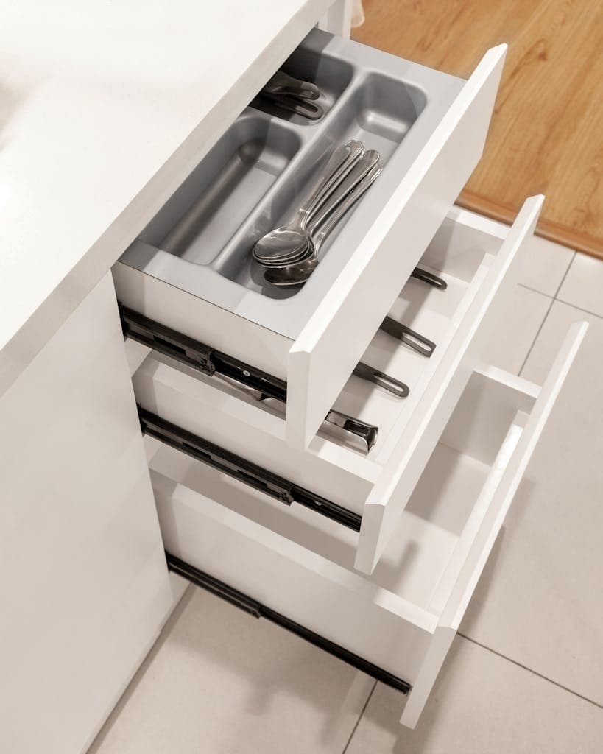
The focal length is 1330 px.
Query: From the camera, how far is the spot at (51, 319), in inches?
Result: Approximately 44.5 inches.
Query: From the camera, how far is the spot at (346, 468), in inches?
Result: Approximately 53.6 inches.
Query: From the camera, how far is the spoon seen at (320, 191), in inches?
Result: Approximately 57.2 inches.
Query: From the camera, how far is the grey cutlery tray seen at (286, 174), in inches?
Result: Approximately 55.9 inches.
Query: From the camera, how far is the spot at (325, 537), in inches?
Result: Approximately 68.3 inches.
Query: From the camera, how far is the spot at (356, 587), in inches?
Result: Approximately 60.5 inches.
